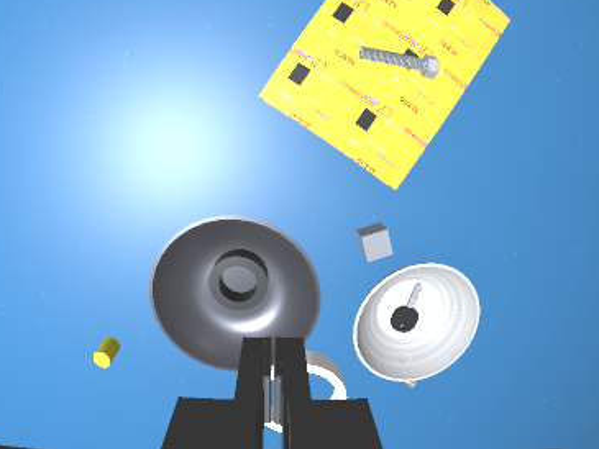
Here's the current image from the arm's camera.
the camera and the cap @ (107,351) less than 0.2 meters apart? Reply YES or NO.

NO

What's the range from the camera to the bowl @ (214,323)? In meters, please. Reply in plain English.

The distance between the lens and the bowl @ (214,323) is 0.330 meters.

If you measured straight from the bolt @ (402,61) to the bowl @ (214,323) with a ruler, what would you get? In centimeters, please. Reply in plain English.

The distance separating the bolt @ (402,61) and the bowl @ (214,323) is roughly 26.9 centimeters.

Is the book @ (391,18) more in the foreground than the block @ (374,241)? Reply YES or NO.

YES

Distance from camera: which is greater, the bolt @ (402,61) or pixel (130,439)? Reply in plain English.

Between pixel (130,439) and the bolt @ (402,61), the one that lies farther from the camera is pixel (130,439).

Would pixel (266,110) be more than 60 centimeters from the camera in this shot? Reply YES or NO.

NO

